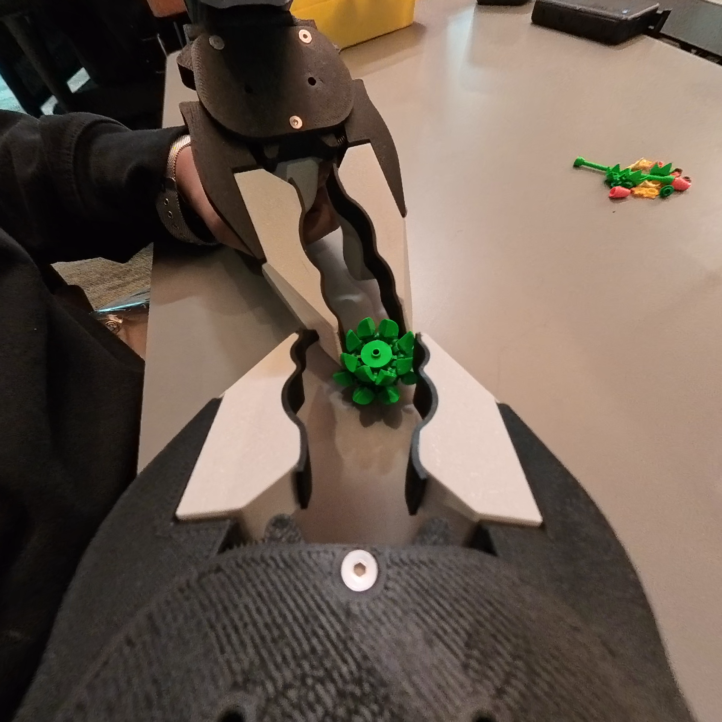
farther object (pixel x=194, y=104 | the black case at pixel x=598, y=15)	The black case at pixel x=598, y=15.
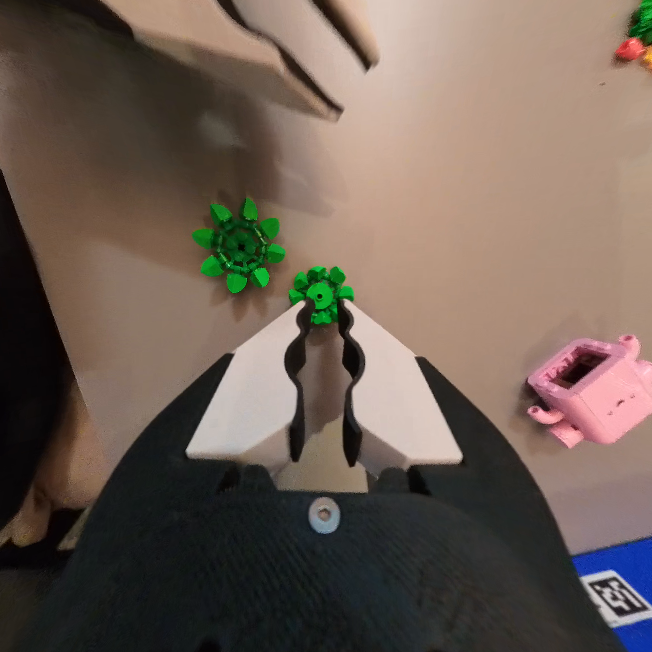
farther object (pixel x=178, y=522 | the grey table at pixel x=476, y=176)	The grey table at pixel x=476, y=176.
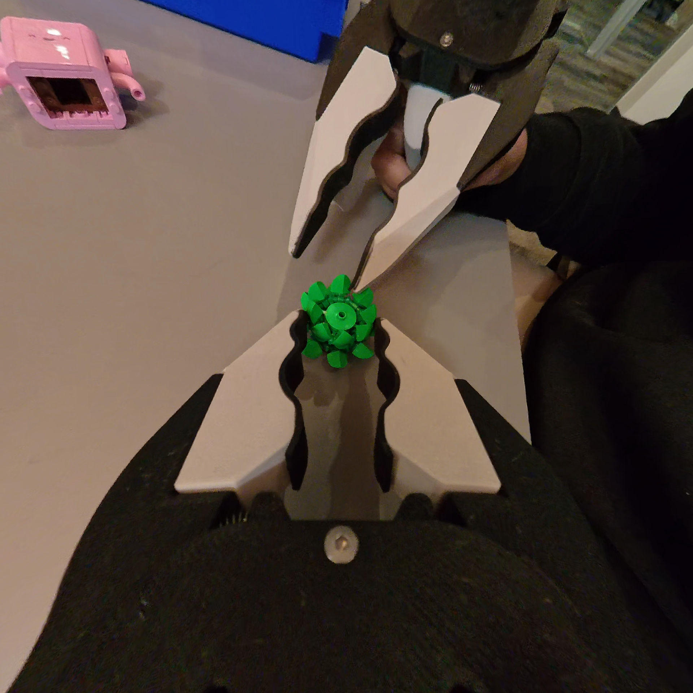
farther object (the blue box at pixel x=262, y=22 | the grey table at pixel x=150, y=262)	The blue box.
